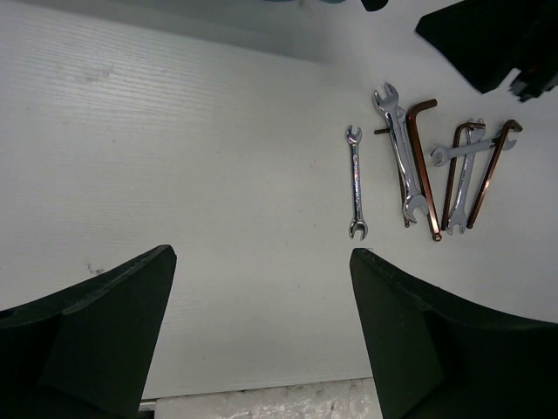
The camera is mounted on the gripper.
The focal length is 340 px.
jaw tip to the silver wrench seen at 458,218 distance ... 0.388 m
